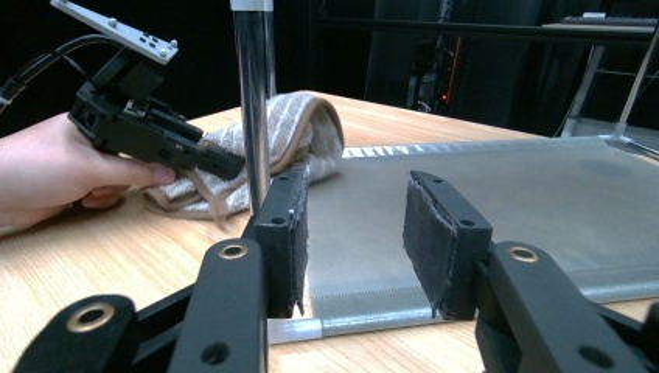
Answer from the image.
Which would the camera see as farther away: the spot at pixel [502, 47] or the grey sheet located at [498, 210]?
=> The spot at pixel [502, 47]
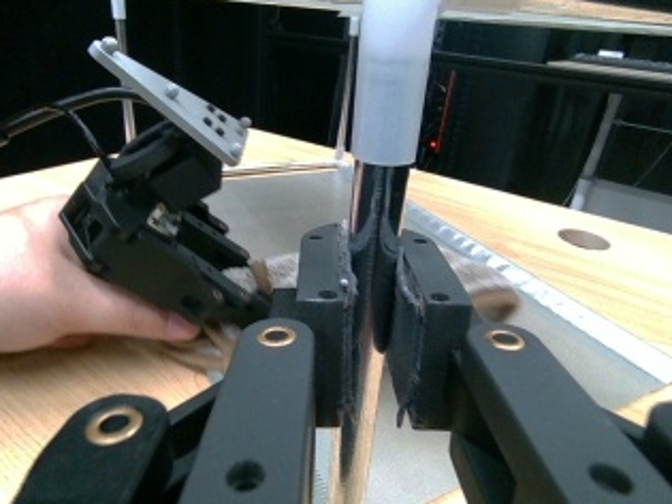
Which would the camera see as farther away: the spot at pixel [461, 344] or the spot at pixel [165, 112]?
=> The spot at pixel [165, 112]
